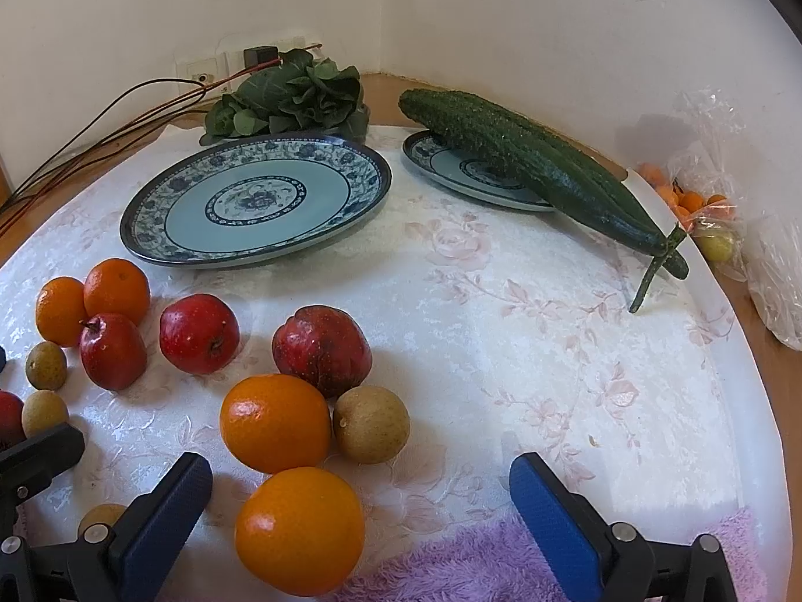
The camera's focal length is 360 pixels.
I need to know whether the longan is too wide for fingers that open to 1 centimetre. Is it?
yes
Which horizontal direction in the frame leads the longan to the cucumber?
right
Considering the location of the cucumber at (531,164), what displacement along the camera's left/right, up/down and forward/back would the orange at (299,531) need to reach it? Answer in cm.
right: 12.0 centimetres, up: 16.0 centimetres, forward: 10.6 centimetres
With the cucumber as the goal, is the required motion of the dark red apple to the left or to the right in the image?
right
what sideways direction should the empty blue patterned plate at (257,202) move in to be centred in the image horizontally?
right
In the image, does the orange at (299,531) appear up or down from the smaller plate at (473,176)?
down
The empty blue patterned plate at (257,202) is the target. Does the orange at (299,531) need to go farther from the camera or closer to it to reach it? Answer with one word.
farther
To reach the dark red apple, which vertical direction in the picture must the cucumber travel?
down
